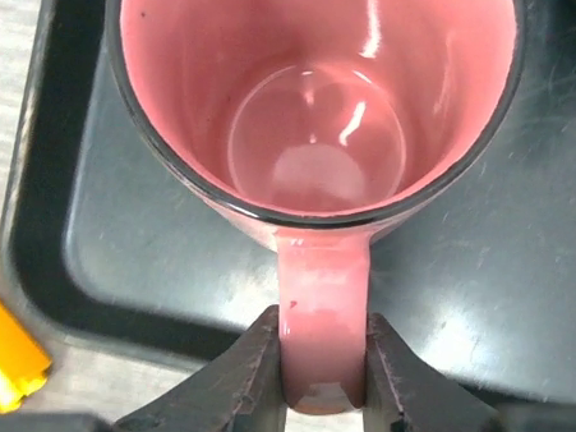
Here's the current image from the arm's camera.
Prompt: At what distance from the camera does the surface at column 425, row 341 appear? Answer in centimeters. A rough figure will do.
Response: 23

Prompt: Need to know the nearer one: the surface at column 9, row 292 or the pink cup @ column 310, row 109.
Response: pink cup @ column 310, row 109

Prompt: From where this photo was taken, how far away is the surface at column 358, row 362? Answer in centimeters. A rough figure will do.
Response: 12

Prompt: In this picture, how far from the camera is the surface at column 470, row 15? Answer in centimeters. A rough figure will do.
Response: 11

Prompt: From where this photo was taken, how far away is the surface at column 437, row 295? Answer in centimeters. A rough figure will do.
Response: 23

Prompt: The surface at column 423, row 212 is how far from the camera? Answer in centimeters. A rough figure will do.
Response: 23

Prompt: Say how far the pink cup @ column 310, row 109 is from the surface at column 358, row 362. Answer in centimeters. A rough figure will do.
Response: 7

